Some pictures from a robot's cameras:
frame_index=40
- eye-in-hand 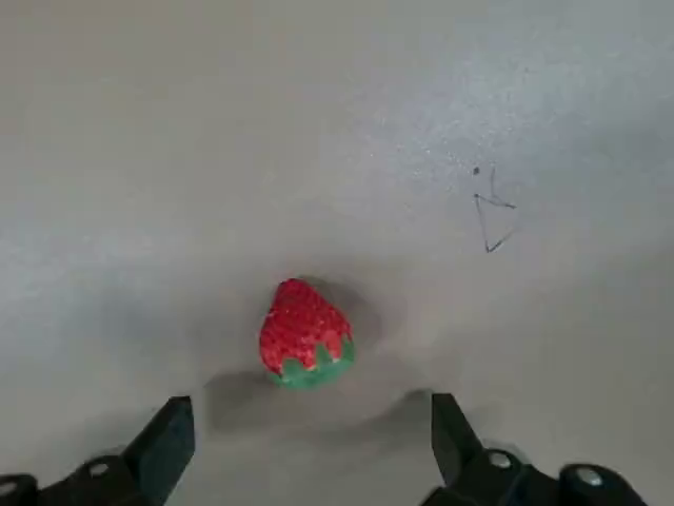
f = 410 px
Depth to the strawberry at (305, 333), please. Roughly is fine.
The strawberry at (305, 333) has a depth from the camera of 13 centimetres.

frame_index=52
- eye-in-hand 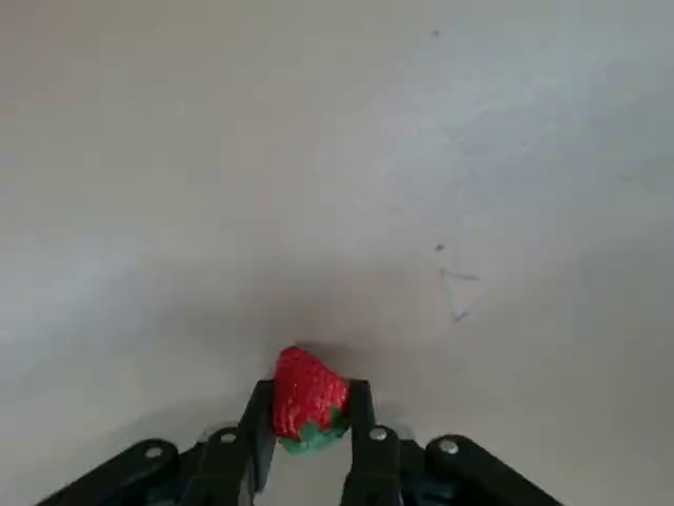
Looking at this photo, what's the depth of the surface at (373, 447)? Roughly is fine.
The surface at (373, 447) lies at roughly 10 centimetres from the camera.

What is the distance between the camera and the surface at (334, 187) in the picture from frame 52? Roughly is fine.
The surface at (334, 187) in the picture from frame 52 has a depth from the camera of 16 centimetres.

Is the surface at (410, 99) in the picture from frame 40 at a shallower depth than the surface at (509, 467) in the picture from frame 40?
no

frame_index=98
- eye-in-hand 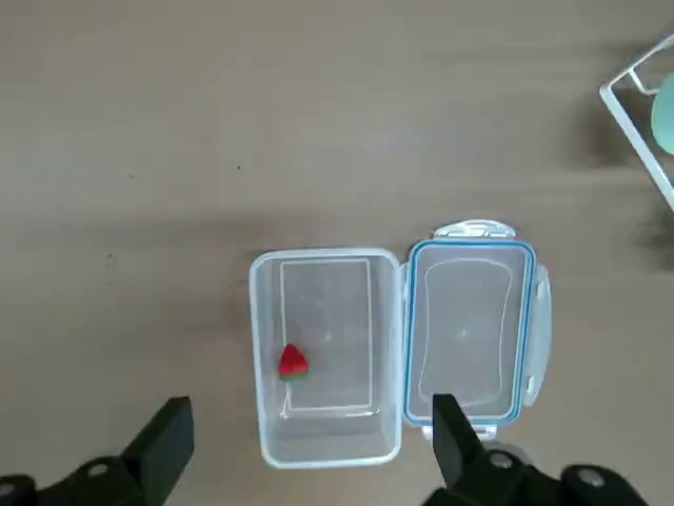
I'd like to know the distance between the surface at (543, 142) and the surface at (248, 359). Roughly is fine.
Measured in 3D, the distance from the surface at (543, 142) to the surface at (248, 359) is 37 centimetres.

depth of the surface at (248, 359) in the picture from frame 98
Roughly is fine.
Measured from the camera, the surface at (248, 359) in the picture from frame 98 is 42 centimetres away.

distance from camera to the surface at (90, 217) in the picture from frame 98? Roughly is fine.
The surface at (90, 217) in the picture from frame 98 sits 39 centimetres from the camera.

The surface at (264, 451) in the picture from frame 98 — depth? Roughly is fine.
The z-distance from the camera to the surface at (264, 451) in the picture from frame 98 is 37 centimetres.

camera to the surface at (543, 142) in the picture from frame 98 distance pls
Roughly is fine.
The depth at the surface at (543, 142) in the picture from frame 98 is 40 centimetres.

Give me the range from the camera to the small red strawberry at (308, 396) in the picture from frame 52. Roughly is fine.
The distance between the lens and the small red strawberry at (308, 396) in the picture from frame 52 is 14 centimetres.

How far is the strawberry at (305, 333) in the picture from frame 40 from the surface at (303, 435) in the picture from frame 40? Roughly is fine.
The strawberry at (305, 333) in the picture from frame 40 and the surface at (303, 435) in the picture from frame 40 sit about 5 centimetres from each other.

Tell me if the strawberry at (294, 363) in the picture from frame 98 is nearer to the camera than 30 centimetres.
no

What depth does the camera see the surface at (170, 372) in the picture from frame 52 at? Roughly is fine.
The range from the camera to the surface at (170, 372) in the picture from frame 52 is 16 centimetres.

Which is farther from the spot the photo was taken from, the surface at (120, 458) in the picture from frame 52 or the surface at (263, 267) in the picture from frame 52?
Of the pair the surface at (120, 458) in the picture from frame 52 and the surface at (263, 267) in the picture from frame 52, the one farther out is the surface at (263, 267) in the picture from frame 52.

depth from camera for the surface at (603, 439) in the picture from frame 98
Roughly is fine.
The camera's distance to the surface at (603, 439) in the picture from frame 98 comes out to 45 centimetres.

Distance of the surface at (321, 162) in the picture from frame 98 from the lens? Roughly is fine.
The photo places the surface at (321, 162) in the picture from frame 98 at a depth of 39 centimetres.

